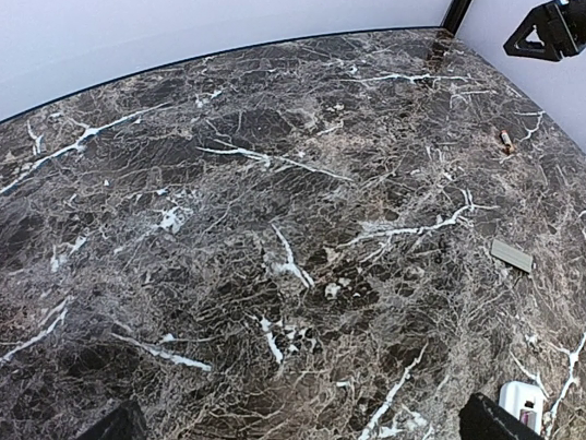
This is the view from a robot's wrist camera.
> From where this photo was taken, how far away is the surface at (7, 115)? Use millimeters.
Approx. 392mm
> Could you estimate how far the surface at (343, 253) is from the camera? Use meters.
Approx. 0.345m
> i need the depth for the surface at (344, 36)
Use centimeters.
Approx. 59.5cm
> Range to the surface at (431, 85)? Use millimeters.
Approx. 553mm
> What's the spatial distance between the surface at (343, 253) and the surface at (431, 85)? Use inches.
Approx. 14.6in
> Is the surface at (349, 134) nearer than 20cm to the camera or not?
No
